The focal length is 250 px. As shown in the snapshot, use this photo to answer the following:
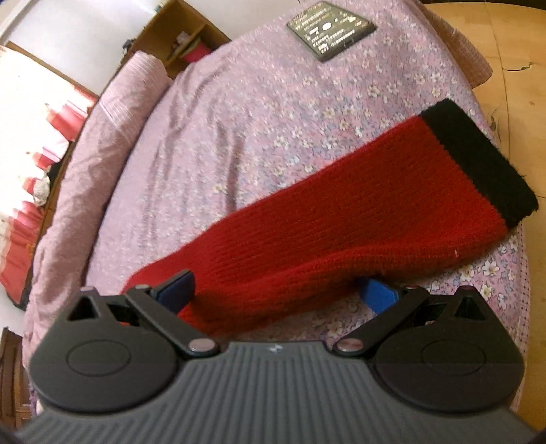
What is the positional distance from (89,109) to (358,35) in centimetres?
280.5

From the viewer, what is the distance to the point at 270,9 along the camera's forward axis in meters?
1.28

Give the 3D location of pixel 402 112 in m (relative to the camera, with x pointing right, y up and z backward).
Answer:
(0.090, 0.069, -0.157)

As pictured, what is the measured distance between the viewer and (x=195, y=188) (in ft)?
0.90

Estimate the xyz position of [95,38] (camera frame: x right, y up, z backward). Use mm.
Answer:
(-1919, 1816, -1692)

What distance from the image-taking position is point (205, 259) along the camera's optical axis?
7.14 inches

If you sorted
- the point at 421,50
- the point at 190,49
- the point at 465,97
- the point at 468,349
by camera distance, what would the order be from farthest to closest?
the point at 190,49 → the point at 421,50 → the point at 465,97 → the point at 468,349

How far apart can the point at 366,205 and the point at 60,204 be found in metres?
0.83

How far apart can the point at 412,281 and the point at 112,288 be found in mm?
477

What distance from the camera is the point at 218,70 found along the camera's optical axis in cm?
39.0

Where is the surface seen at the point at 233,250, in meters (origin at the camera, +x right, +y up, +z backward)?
(-0.029, -0.028, -0.171)

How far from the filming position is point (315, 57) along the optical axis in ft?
0.73

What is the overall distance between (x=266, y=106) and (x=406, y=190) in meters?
0.17

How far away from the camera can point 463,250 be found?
111 millimetres

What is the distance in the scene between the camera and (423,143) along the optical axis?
0.14 metres

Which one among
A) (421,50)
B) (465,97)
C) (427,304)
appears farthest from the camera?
(421,50)

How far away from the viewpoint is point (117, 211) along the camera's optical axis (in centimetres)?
52.6

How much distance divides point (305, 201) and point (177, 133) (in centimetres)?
31.6

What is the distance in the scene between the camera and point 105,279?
43.9cm

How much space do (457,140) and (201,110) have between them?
342 mm

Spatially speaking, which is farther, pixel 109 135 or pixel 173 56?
pixel 173 56
